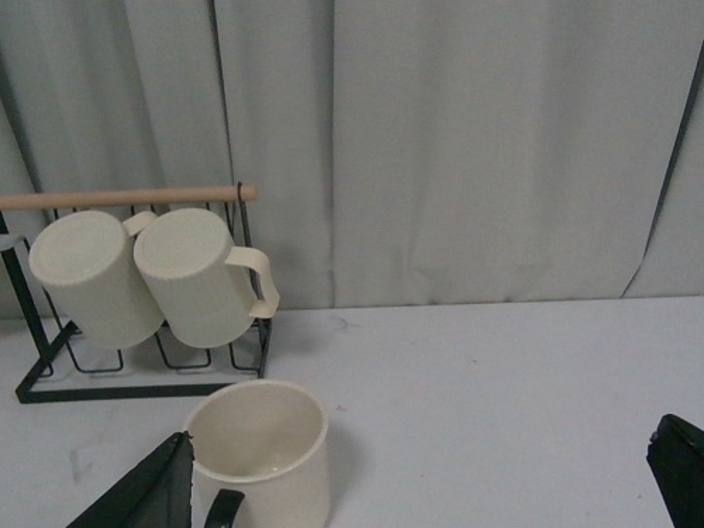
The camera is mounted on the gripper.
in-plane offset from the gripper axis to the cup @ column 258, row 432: left by 8 cm, down by 22 cm
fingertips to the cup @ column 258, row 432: 34 cm
